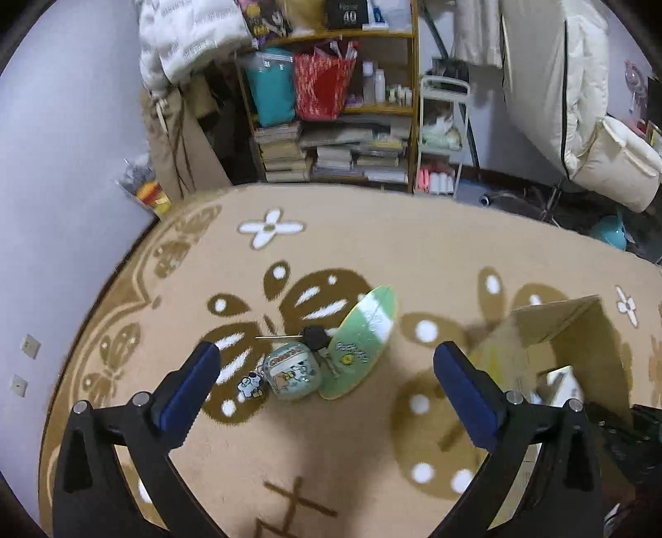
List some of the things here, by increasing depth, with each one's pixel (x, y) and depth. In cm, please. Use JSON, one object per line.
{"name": "round cartoon pouch", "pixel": [292, 371], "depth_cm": 24.0}
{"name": "green surfboard-shaped object", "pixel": [356, 346], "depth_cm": 26.7}
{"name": "white rolling cart", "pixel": [456, 92], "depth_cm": 67.2}
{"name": "teal bag", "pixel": [269, 72], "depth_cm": 70.5}
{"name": "red bag", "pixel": [322, 83], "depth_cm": 71.1}
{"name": "white bottle", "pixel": [380, 82], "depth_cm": 81.8}
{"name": "white bottle", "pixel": [369, 87], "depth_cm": 83.0}
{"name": "wooden shelf", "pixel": [387, 108], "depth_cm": 84.0}
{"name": "brown pants", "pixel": [184, 162], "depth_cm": 93.8}
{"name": "stack of books", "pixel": [339, 158], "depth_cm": 104.4}
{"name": "stack of books", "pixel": [284, 159], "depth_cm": 104.6}
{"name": "stack of books", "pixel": [362, 160], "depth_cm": 105.6}

